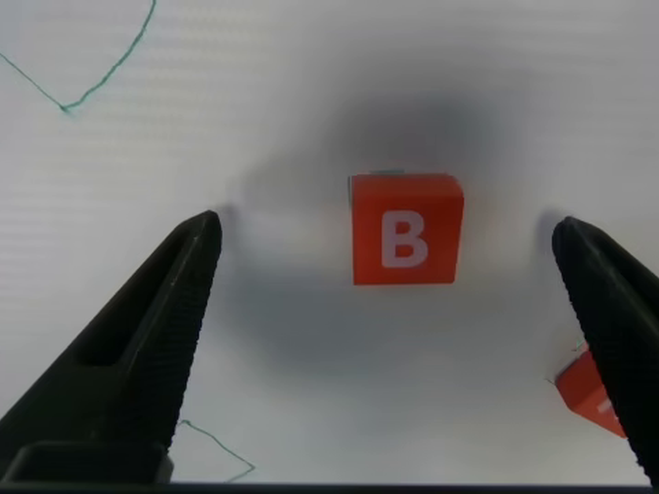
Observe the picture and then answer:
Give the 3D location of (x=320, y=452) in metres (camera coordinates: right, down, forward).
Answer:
(-0.004, 0.087, 0.188)

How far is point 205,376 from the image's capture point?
6.62 inches

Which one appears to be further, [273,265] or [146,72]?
[273,265]

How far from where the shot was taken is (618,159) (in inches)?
4.96

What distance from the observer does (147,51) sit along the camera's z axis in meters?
0.115

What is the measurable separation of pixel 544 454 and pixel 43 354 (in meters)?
0.206

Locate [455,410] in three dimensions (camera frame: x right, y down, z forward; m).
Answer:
(0.051, 0.066, 0.176)

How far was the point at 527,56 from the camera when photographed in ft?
0.373

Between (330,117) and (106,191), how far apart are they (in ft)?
0.229

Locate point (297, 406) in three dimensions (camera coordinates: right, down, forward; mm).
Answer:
(-13, 63, 175)

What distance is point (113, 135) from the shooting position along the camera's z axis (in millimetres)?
126

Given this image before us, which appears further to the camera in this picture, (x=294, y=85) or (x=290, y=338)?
(x=290, y=338)

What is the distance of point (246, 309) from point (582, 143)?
0.117 meters

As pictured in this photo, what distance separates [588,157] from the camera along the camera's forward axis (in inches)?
4.95

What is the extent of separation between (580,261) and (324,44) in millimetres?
87

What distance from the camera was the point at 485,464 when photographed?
19.1 centimetres

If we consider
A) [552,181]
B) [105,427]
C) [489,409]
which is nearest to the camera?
[105,427]

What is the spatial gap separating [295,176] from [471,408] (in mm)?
117

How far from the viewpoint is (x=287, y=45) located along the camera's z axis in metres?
0.114

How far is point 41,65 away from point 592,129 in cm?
15.0

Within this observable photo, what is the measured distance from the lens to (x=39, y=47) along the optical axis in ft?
0.378

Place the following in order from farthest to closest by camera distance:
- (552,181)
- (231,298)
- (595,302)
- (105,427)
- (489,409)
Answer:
(489,409) > (231,298) > (552,181) > (595,302) > (105,427)

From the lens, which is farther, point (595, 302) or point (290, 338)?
point (290, 338)
